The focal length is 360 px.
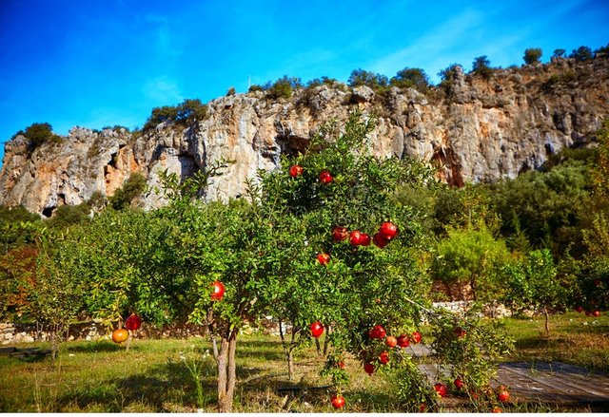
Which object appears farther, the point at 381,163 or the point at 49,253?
the point at 49,253

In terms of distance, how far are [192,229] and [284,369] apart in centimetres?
774

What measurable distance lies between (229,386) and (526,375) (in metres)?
7.18

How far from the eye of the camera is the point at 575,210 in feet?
115

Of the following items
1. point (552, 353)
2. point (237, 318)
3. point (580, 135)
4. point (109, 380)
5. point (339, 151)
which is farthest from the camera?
point (580, 135)

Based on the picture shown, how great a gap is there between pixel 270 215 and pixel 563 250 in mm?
39151

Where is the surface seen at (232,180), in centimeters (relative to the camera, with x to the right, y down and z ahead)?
(-1104, -439, 5603)

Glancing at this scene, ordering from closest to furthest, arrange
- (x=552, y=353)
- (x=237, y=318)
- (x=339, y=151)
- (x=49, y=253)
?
1. (x=237, y=318)
2. (x=339, y=151)
3. (x=552, y=353)
4. (x=49, y=253)

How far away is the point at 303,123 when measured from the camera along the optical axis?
57094 millimetres

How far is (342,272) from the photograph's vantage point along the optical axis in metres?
4.73

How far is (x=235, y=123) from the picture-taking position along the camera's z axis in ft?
192

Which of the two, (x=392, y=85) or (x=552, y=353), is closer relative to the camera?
(x=552, y=353)

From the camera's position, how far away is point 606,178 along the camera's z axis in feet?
62.5

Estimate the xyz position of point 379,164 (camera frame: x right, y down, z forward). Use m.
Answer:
(1.20, -0.70, 5.84)

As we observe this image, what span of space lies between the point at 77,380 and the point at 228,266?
7.45 metres

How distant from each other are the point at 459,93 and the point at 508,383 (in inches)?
2436

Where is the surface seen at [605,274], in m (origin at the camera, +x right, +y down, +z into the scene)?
(9.67, 2.14, 11.71)

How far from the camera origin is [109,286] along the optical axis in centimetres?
490

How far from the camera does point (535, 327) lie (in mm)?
18734

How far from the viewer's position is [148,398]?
7273 mm

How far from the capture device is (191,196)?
496 centimetres

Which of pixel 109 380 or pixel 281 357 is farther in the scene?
pixel 281 357

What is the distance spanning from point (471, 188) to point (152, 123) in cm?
5871
